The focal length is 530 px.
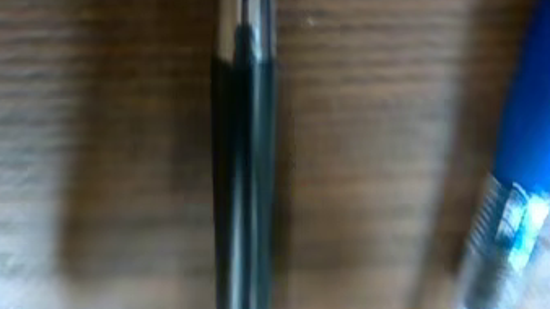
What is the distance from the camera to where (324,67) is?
0.08m

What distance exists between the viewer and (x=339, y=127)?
0.09 meters

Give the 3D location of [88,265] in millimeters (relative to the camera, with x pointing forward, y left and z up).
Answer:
(98, 36, -21)

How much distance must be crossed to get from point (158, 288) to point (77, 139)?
0.115 ft

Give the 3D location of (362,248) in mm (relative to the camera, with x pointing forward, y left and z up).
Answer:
(101, -16, -18)

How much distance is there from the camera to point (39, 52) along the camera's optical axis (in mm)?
78

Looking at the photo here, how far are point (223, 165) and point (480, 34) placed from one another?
0.142ft

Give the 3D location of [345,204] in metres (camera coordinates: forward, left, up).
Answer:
(0.096, -0.013, -0.009)

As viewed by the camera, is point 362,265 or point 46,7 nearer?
point 46,7

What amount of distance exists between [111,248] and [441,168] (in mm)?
62

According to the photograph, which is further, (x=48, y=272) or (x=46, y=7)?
(x=48, y=272)

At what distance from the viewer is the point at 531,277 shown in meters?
0.11

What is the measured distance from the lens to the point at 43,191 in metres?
0.09

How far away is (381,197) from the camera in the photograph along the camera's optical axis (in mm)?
96

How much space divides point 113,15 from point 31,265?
0.05 metres

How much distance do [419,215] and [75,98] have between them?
6.3 centimetres

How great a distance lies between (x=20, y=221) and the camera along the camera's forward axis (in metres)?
0.09

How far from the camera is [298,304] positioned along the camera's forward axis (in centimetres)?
10.7

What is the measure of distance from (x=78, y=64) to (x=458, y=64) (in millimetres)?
58

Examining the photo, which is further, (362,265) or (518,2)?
(362,265)

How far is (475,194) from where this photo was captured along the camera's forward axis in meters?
0.10
